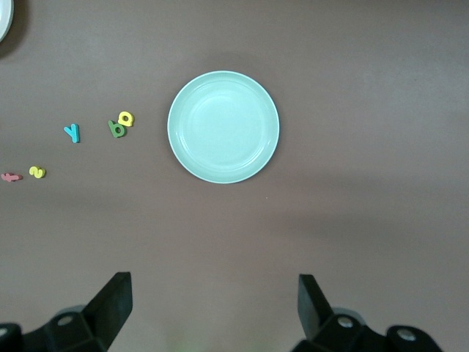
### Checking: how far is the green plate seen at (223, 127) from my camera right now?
Somewhere near 51.8cm.

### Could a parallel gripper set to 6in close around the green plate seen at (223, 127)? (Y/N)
N.

